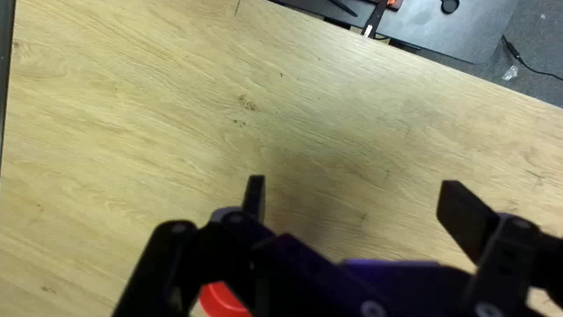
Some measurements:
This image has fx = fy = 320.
Between the spot at pixel column 154, row 137 and the spot at pixel column 538, row 240, the one closer to the camera is the spot at pixel column 538, row 240.
Seen from the camera, the spot at pixel column 11, row 164 lies at a depth of 506 mm.
The offset in depth of the spot at pixel column 152, row 195 relative to the spot at pixel column 240, row 36 is 79 mm.
Between the spot at pixel column 240, row 36 and the spot at pixel column 152, row 195, the distance is 255 mm.
Straight-line distance, the spot at pixel column 159, row 72 to the spot at pixel column 11, row 164: 299 mm.
